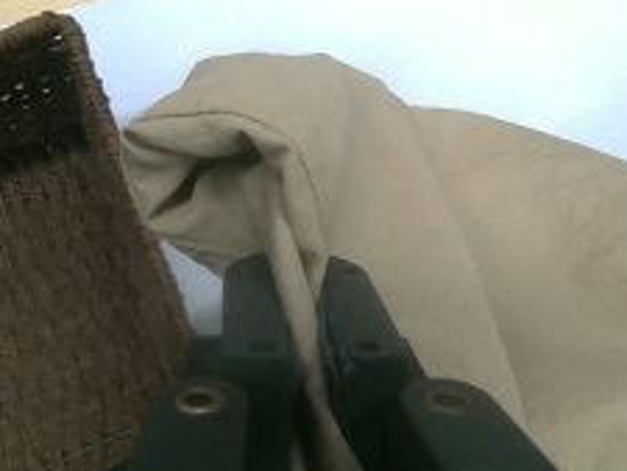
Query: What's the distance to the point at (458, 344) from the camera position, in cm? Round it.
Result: 12 cm.
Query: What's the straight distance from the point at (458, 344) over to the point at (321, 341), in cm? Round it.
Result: 4 cm.
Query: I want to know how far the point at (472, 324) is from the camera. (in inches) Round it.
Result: 5 in.
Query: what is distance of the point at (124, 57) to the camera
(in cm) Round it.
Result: 39 cm.
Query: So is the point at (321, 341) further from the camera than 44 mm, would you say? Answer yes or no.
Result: Yes.
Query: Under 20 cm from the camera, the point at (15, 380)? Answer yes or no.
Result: No.
